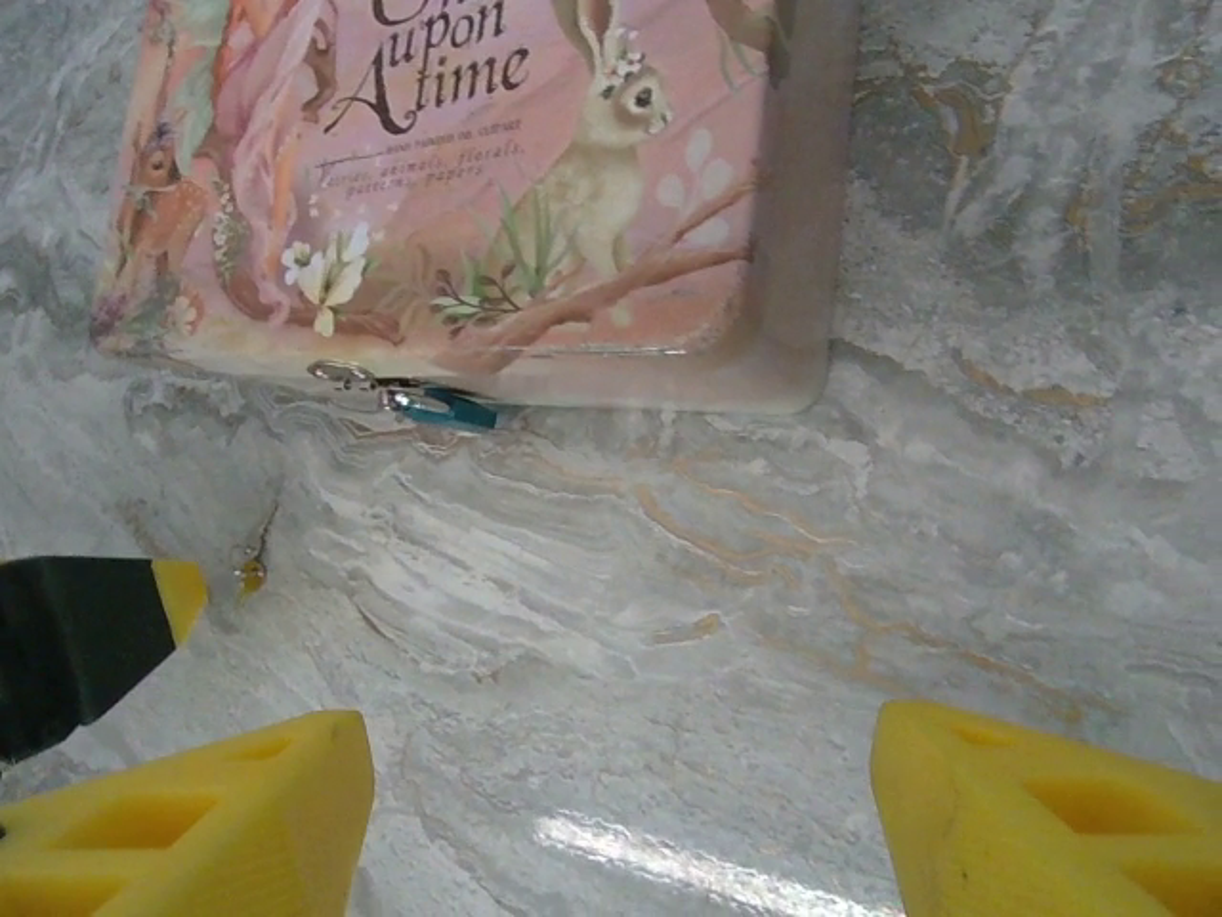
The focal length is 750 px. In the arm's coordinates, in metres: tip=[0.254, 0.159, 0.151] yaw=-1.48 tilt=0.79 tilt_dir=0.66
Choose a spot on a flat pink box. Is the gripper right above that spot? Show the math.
Flat pink box: pixel (480, 172)
Where the gripper would land: (851, 660)
Gap right in the image ≈ -0.063 m
Gap up in the image ≈ 0.121 m
Image right, in the arm's axes = (cos(yaw), sin(yaw)) = (cos(-1.48), sin(-1.48)) = (0.091, -0.996)
Image up, in the arm's axes = (-sin(yaw), cos(yaw)) = (0.996, 0.091)
Move = gap right * image right + gap up * image up = -0.063 * (0.091, -0.996) + 0.121 * (0.996, 0.091) = (0.115, 0.074) m
New position = tip + move = (0.254, 0.159) + (0.115, 0.074) = (0.369, 0.233) m
Distance to move = sqrt(0.115^2 + 0.074^2) = 0.137 m
Lined up (within 0.02 m)? 0.137 >= 0.02, so no
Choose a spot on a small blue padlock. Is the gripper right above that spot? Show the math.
Small blue padlock: pixel (436, 402)
Where the gripper would land: (851, 660)
Gap right in the image ≈ -0.113 m
Gap up in the image ≈ 0.079 m
Image right, in the arm's axes = (cos(yaw), sin(yaw)) = (cos(-1.48), sin(-1.48)) = (0.091, -0.996)
Image up, in the arm's axes = (-sin(yaw), cos(yaw)) = (0.996, 0.091)
Move = gap right * image right + gap up * image up = -0.113 * (0.091, -0.996) + 0.079 * (0.996, 0.091) = (0.068, 0.120) m
New position = tip + move = (0.254, 0.159) + (0.068, 0.120) = (0.322, 0.279) m
Distance to move = sqrt(0.068^2 + 0.120^2) = 0.138 m
Lined up (within 0.02 m)? 0.138 >= 0.02, so no
